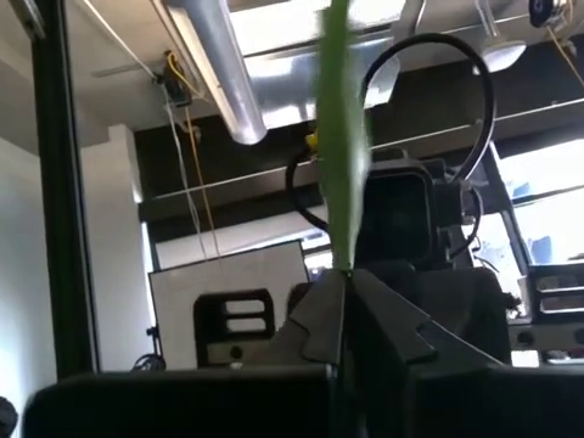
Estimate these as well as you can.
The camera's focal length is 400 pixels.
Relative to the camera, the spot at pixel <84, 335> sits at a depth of 44.4 cm.
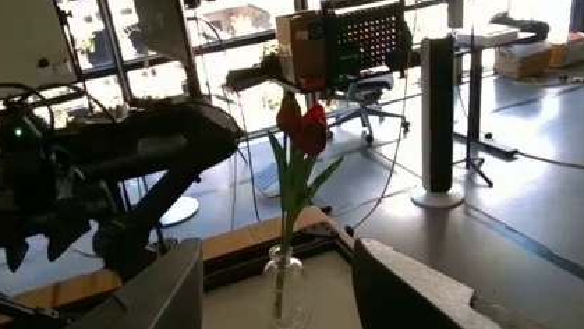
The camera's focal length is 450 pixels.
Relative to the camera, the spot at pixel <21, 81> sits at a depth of 286.6 cm.
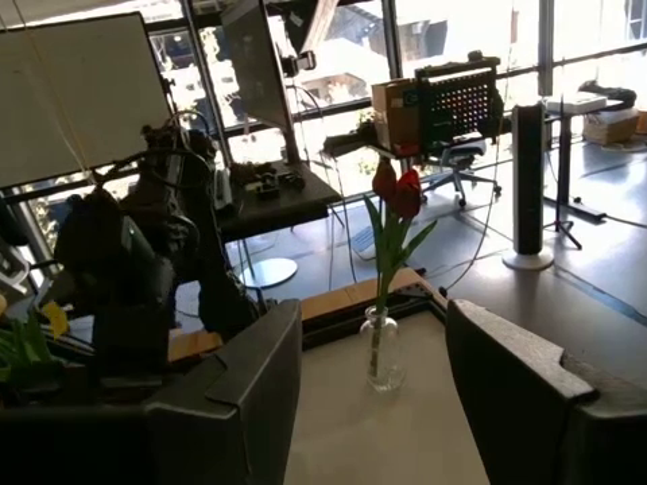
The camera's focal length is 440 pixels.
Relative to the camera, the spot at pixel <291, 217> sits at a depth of 115.3 cm.
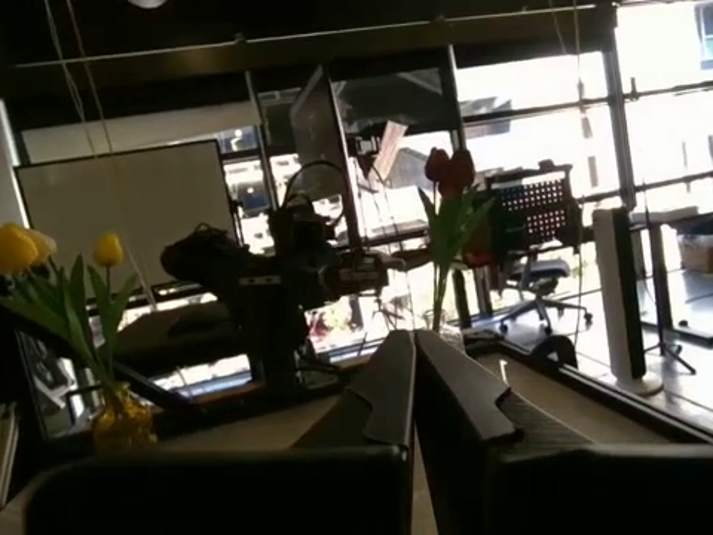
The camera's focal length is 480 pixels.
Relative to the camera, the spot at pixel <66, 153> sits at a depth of 340.9 cm.
